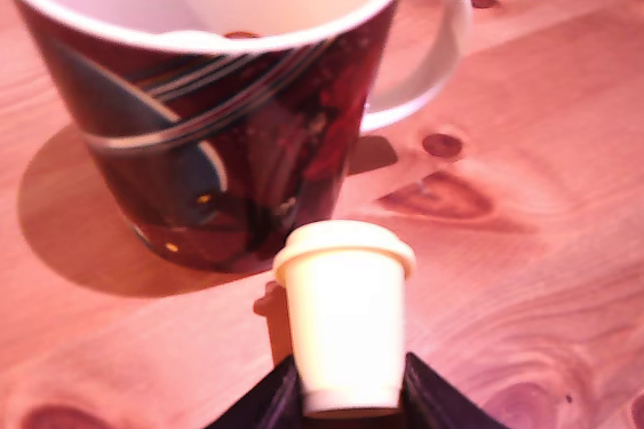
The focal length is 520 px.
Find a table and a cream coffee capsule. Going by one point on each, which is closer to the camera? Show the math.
Table: at (554, 263), depth ≈ 16.6 cm
Cream coffee capsule: at (344, 315), depth ≈ 11.7 cm
Comparison: 11.7 < 16.6
Closer to the camera: cream coffee capsule
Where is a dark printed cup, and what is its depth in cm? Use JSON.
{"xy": [222, 149], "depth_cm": 10.5}
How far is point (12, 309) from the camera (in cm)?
13.9
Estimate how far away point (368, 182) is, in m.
0.178
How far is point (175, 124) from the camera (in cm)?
9.8
